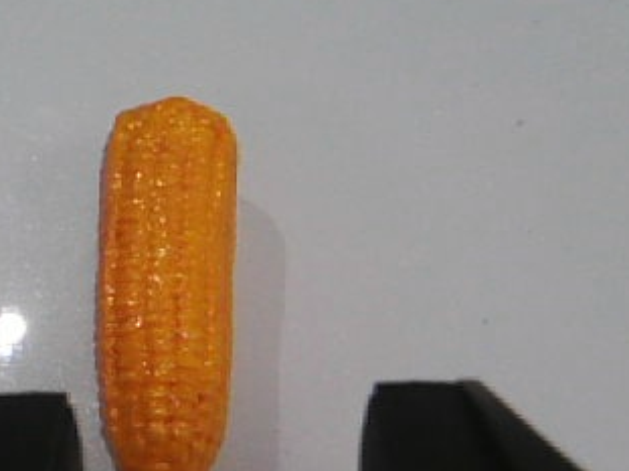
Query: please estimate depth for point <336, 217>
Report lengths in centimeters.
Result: About 35.5 centimeters.
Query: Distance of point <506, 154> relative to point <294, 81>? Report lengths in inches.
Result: roughly 3.4 inches
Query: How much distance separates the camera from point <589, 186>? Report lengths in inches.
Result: Estimated at 14.2 inches.
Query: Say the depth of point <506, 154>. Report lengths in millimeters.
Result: The depth is 370 millimeters.
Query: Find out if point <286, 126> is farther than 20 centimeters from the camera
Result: yes
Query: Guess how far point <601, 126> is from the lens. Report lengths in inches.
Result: 14.8 inches or so.
